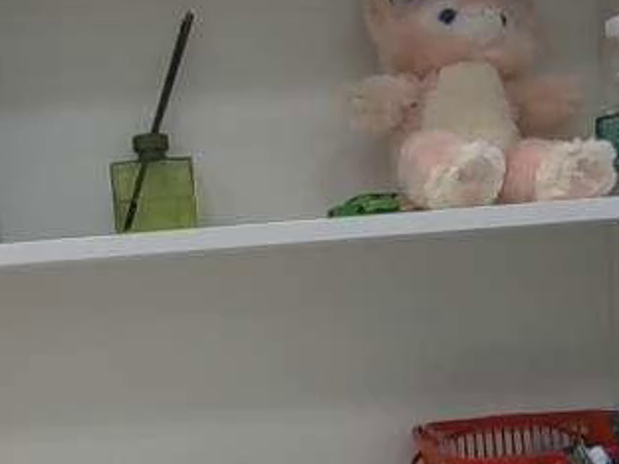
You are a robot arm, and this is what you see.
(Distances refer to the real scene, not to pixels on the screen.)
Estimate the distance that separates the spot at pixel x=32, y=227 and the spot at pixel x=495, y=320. 531 millimetres
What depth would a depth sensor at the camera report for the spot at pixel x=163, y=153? Looks like 849 millimetres.
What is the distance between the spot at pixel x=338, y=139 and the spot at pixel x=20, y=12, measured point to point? Estimated: 381 millimetres.
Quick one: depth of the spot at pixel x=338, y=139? About 910 millimetres.
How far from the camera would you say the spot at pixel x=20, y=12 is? Looks like 861 millimetres.
